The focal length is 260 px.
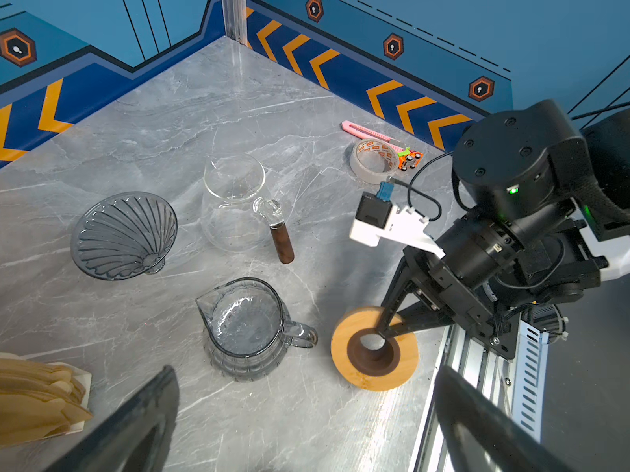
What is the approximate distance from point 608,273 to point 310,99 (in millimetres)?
557

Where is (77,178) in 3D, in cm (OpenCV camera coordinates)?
(-38.2, -8.6, 41.3)

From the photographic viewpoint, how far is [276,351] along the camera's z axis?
0.305m

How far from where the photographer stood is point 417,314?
0.295 m

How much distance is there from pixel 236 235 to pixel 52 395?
256mm

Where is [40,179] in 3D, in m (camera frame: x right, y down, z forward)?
(-0.430, -0.083, 0.401)

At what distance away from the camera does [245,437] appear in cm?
30.5

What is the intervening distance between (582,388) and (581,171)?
395mm

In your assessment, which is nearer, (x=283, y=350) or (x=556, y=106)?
(x=556, y=106)

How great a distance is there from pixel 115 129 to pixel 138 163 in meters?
0.091

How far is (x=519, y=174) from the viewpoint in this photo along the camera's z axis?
182 millimetres

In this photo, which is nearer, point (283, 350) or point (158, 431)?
point (158, 431)

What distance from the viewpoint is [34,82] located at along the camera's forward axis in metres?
0.404

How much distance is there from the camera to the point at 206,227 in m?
0.414

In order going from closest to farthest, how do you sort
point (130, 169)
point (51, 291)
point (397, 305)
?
point (397, 305) → point (51, 291) → point (130, 169)

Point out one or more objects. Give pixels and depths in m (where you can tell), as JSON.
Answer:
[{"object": "ribbed glass jug", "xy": [243, 323]}, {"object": "brown handle", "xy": [282, 244], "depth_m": 0.351}, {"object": "tape roll", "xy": [375, 161], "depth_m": 0.540}, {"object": "grey ribbed dripper", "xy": [123, 235]}]

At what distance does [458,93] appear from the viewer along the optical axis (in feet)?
1.847

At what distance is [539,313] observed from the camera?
446 millimetres
